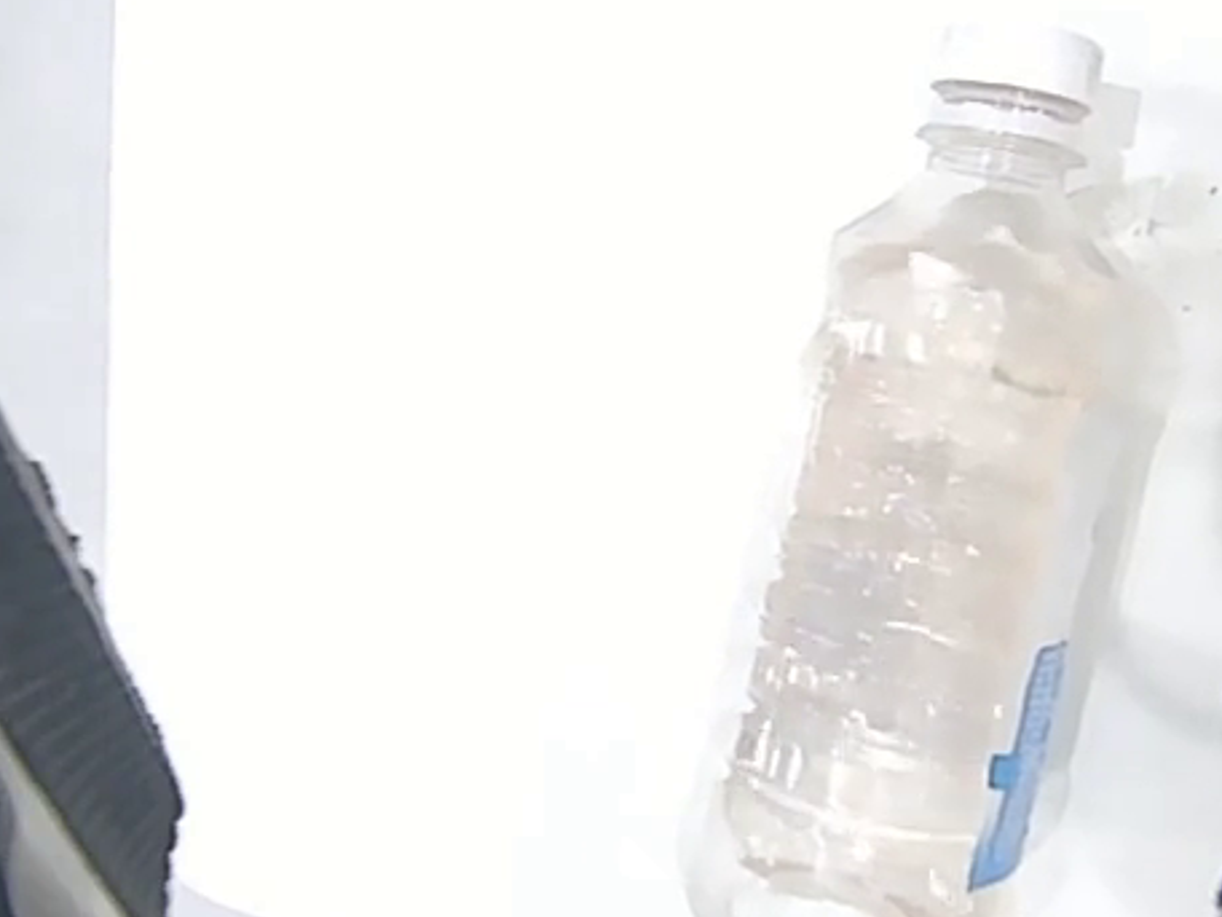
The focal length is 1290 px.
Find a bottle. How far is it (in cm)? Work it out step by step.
Location: (864, 824)
Endpoints: (799, 478), (1093, 550)
Apparent size = sqrt((1093 - 799)^2 + (550 - 478)^2) = 303 px
Physical size ≈ 6.4 cm
Depth = focal length * physical size / apparent size = 1290 * 6.4 / 303 = 27.2 cm
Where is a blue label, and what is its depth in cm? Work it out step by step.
Location: (1019, 765)
Endpoints: (987, 887), (1043, 649)
Apparent size = sqrt((1043 - 987)^2 + (887 - 649)^2) = 244 px
Physical size ≈ 4.6 cm
Depth = focal length * physical size / apparent size = 1290 * 4.6 / 244 = 24.3 cm
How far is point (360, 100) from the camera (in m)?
0.324
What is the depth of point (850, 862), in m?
0.287
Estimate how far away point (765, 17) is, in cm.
28.6
